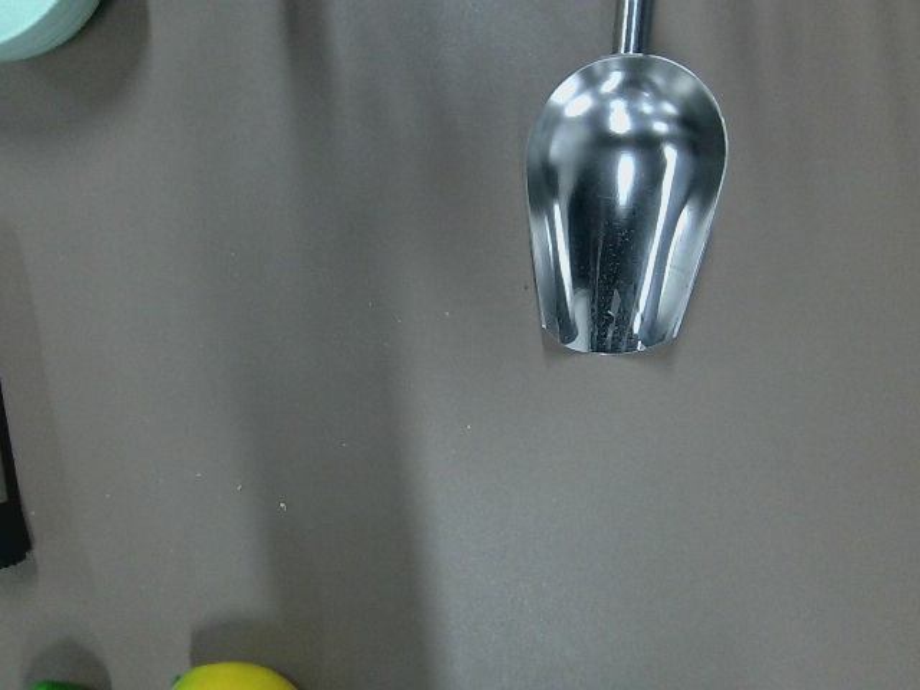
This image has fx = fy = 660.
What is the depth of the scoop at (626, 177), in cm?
31.5
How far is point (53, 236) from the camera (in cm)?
37.8
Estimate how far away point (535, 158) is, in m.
0.328
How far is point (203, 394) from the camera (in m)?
0.374
